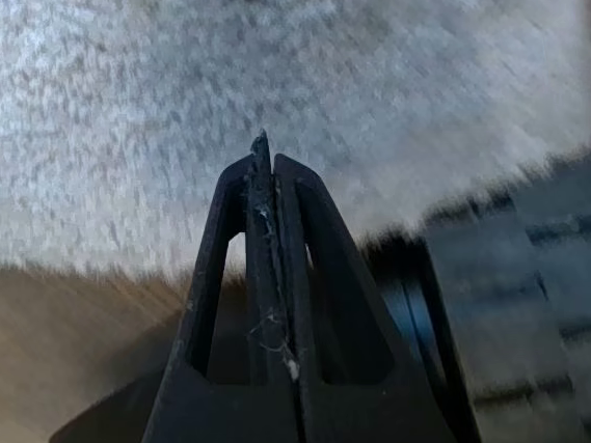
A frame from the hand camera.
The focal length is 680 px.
Which object has the greater depth, point (x=108, y=364) or point (x=78, y=292)? Answer in a sentence. Answer: Point (x=108, y=364) is further away.
How far away does point (x=81, y=392) sit from the point where this was shot? Measure in mm. Tell me briefly. Answer: Roughly 431 mm.
Report the point-to-point distance between point (x=78, y=292) and point (x=108, y=364). Measure in mm. Tell me briefly. Answer: Around 87 mm.
Guess how far point (x=100, y=397) is from the lens. Measure in mm. Answer in a sentence. Answer: I'd say 440 mm.
Using depth, how far is point (x=81, y=392) from point (x=100, y=397)? Measure in mm. Answer in a sentence. Answer: My estimate is 15 mm.
